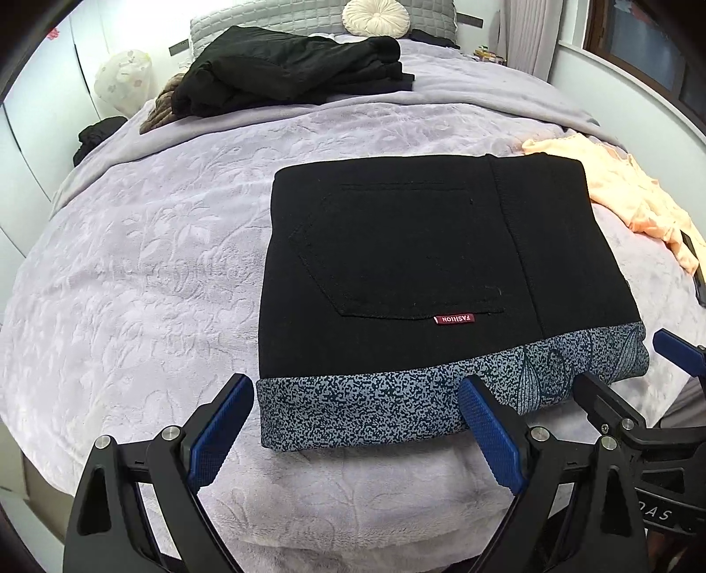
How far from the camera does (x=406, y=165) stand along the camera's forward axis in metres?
0.167

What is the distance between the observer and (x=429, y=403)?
4.15 inches

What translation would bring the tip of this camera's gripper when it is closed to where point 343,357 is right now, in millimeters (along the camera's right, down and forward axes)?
(-4, -11, -16)

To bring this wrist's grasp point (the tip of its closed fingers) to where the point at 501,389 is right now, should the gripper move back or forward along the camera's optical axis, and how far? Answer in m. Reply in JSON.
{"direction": "back", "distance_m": 0.026}

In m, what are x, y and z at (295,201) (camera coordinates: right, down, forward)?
(-0.035, -0.061, 0.154)

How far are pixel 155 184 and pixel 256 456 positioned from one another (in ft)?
1.299

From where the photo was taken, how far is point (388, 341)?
0.385 ft

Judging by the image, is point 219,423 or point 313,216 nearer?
point 219,423

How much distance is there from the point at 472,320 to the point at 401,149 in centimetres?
28.2

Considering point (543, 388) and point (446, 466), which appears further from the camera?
point (446, 466)

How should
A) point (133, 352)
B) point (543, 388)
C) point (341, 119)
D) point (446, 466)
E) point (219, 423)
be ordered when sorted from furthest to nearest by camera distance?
point (341, 119) → point (133, 352) → point (446, 466) → point (543, 388) → point (219, 423)

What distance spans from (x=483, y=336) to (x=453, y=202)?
0.084 m

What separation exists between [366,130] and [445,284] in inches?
12.29

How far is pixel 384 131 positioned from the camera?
33.0 cm

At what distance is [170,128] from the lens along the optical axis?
0.382 m

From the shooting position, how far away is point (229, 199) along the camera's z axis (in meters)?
0.263

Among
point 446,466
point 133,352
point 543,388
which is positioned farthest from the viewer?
point 133,352

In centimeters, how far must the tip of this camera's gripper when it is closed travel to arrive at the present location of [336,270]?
5.1

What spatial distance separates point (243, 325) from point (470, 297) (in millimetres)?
146

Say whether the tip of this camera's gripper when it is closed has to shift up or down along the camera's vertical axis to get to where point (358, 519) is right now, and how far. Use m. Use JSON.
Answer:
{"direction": "down", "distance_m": 0.088}

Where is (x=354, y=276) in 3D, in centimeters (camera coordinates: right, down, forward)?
(0.1, -1.2, 13.1)

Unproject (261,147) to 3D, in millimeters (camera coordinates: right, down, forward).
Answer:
(-127, -214, 319)

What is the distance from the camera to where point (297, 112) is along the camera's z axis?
367 mm

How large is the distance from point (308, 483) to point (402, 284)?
4.79 inches

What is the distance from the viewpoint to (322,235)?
0.141 m

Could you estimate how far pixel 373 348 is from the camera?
0.382 feet

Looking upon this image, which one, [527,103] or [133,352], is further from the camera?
[527,103]
